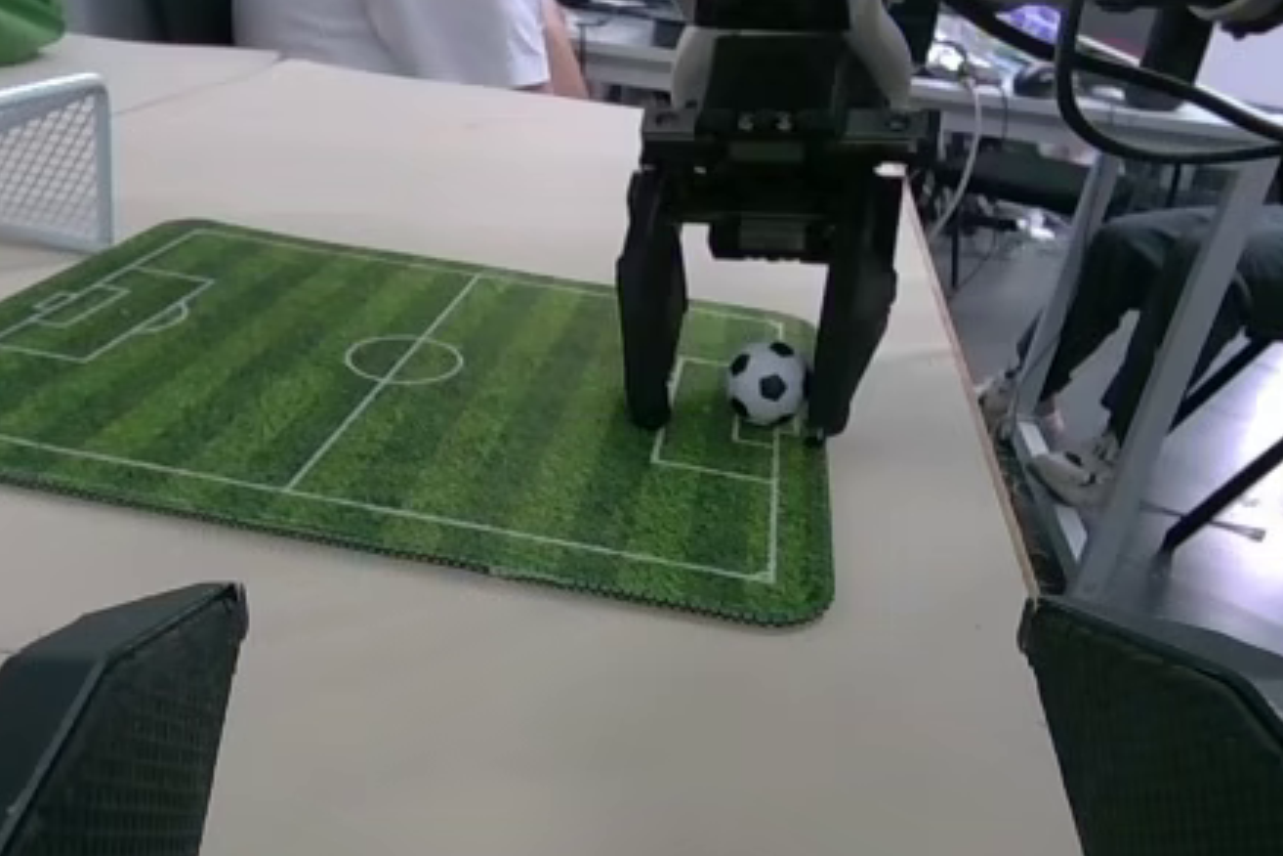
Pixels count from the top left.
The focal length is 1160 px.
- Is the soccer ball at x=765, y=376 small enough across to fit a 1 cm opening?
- no
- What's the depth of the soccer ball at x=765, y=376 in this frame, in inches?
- It's roughly 11.9 in from the lens.
